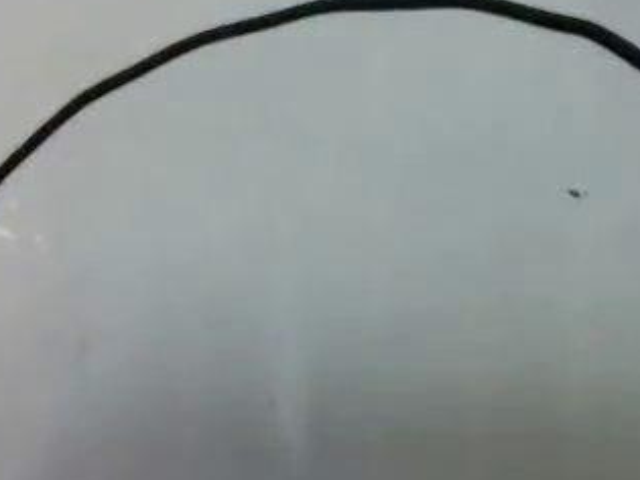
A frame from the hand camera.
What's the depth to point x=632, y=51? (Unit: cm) about 13.6 cm
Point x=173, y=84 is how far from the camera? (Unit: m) about 0.159 m
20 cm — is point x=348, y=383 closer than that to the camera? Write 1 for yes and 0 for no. 1
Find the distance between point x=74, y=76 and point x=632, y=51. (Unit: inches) about 2.8 in
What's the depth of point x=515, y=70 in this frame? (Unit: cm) about 14.2 cm
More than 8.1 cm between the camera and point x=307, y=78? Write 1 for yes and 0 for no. 1
